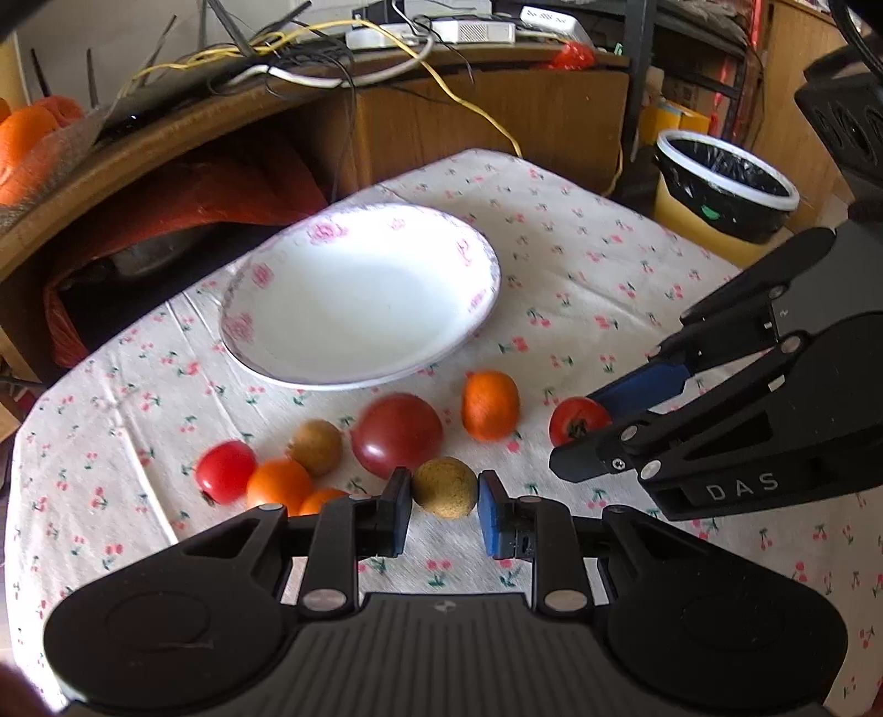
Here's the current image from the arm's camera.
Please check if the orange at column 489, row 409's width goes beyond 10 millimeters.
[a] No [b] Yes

b

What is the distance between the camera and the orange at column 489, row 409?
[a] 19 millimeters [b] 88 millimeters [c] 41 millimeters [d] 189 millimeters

d

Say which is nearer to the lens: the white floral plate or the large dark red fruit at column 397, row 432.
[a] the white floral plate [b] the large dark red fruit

b

